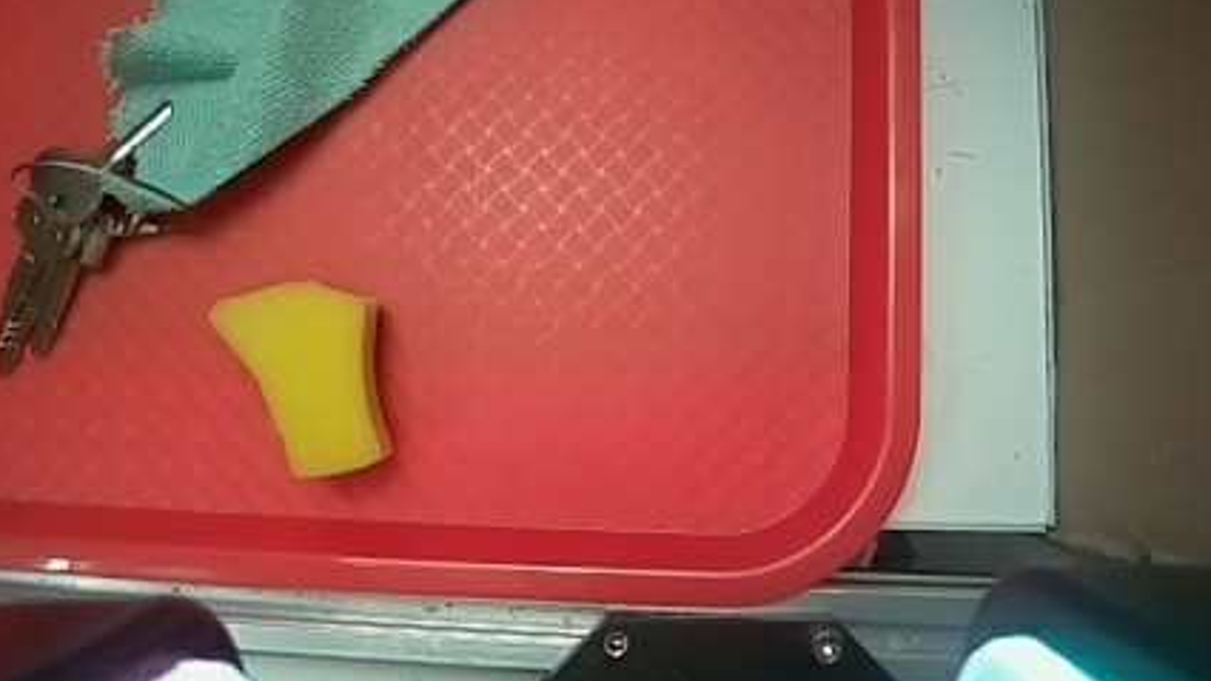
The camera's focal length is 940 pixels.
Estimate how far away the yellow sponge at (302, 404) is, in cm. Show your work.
Physical size ≈ 5.5 cm
Endpoints: (290, 282), (310, 477)
Size in the image = √((310 − 290)² + (477 − 282)²) = 196 px
Depth = focal length × physical size / size in the image = 940 × 5.5 / 196 = 26.4 cm
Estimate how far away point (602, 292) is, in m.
0.291
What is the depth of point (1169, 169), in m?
0.236
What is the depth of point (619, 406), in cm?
28.8
